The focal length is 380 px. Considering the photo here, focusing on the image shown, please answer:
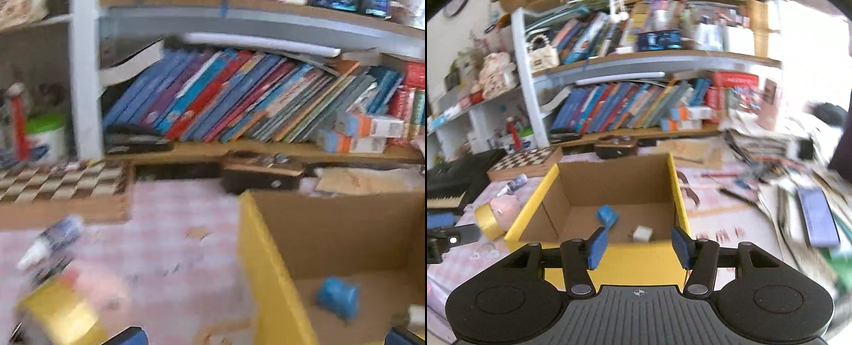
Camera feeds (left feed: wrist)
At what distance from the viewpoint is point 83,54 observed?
1.919 feet

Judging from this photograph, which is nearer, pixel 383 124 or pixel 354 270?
pixel 354 270

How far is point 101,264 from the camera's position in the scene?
45.1cm

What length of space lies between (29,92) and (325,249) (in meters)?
0.715

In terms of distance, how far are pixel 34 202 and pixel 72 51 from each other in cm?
24.9

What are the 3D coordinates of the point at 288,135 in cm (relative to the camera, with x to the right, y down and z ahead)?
(15.5, -7.9, 78.0)

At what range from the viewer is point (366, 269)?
434mm

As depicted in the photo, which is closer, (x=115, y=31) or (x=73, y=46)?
(x=73, y=46)

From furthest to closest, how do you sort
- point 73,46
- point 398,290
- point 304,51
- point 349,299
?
point 304,51 → point 73,46 → point 398,290 → point 349,299

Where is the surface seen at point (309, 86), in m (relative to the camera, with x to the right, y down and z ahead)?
(0.191, -0.181, 0.750)

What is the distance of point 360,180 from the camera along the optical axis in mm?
691

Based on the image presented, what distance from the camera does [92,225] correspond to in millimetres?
537

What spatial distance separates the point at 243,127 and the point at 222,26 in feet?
0.738

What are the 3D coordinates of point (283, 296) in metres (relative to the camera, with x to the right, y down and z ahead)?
(0.047, 0.082, 0.238)

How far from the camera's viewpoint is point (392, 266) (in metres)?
0.436

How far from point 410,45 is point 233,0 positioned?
0.577 m

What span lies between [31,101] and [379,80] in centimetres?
76.6

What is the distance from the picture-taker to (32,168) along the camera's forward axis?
62.5 centimetres

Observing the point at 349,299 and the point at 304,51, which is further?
the point at 304,51

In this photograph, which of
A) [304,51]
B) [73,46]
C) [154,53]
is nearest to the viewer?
[73,46]

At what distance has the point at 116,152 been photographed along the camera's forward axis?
2.256ft

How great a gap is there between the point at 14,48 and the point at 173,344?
0.815 m

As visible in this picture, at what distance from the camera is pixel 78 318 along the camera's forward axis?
27.4 centimetres
